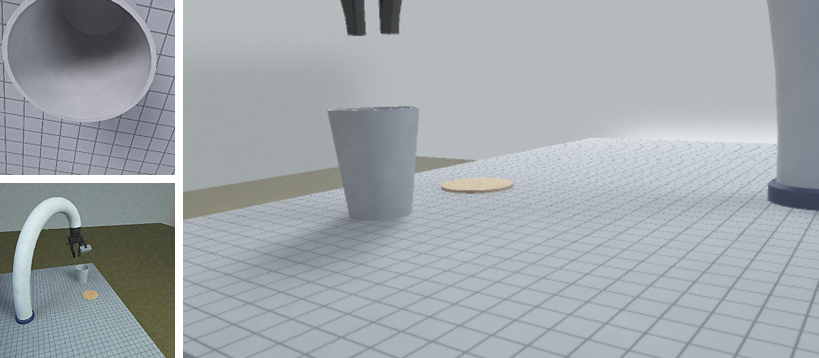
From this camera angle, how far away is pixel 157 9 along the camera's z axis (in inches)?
10.50

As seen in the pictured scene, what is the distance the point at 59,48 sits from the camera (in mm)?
249

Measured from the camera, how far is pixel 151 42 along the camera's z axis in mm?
168

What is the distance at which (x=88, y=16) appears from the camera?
274 millimetres

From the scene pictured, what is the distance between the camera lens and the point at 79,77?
0.236m

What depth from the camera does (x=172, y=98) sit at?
0.319m

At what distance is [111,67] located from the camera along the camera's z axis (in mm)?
238
